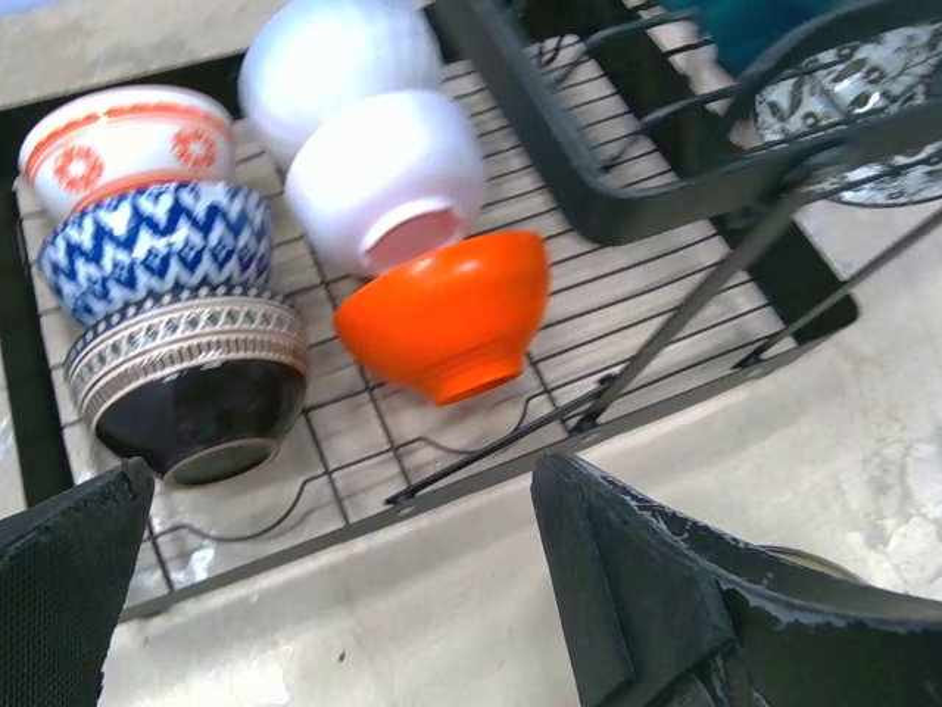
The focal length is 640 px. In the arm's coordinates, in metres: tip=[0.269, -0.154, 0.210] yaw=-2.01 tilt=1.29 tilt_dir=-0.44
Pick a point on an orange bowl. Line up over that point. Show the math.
Orange bowl: at (439, 323)
Spot straight below the gripper: (364, 577)
Offset right in the picture: about 0.032 m
Offset up in the picture: about 0.091 m
Picture right, in the arm's axes = (cos(yaw), sin(yaw)) = (cos(-2.01), sin(-2.01)) = (-0.425, -0.905)
Picture up, in the arm's axes = (-sin(yaw), cos(yaw)) = (0.905, -0.425)
Move = offset right * picture right + offset up * picture up = 0.032 * (-0.425, -0.905) + 0.091 * (0.905, -0.425) = (0.069, -0.068) m
New position = tip + move = (0.269, -0.154) + (0.069, -0.068) = (0.338, -0.222) m
Distance to move = sqrt(0.069^2 + (-0.068)^2) = 0.097 m
Already lined up (within 0.02 m)? 0.097 >= 0.02, so no
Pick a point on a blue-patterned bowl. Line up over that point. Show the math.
Blue-patterned bowl: at (171, 236)
Spot straight below the gripper: (364, 577)
Offset right in the picture: about -0.084 m
Offset up in the picture: about 0.124 m
Picture right, in the arm's axes = (cos(yaw), sin(yaw)) = (cos(-2.01), sin(-2.01)) = (-0.425, -0.905)
Picture up, in the arm's axes = (-sin(yaw), cos(yaw)) = (0.905, -0.425)
Move = offset right * picture right + offset up * picture up = -0.084 * (-0.425, -0.905) + 0.124 * (0.905, -0.425) = (0.148, 0.023) m
New position = tip + move = (0.269, -0.154) + (0.148, 0.023) = (0.417, -0.131) m
Distance to move = sqrt(0.148^2 + 0.023^2) = 0.150 m
Already lined up (within 0.02 m)? 0.150 >= 0.02, so no
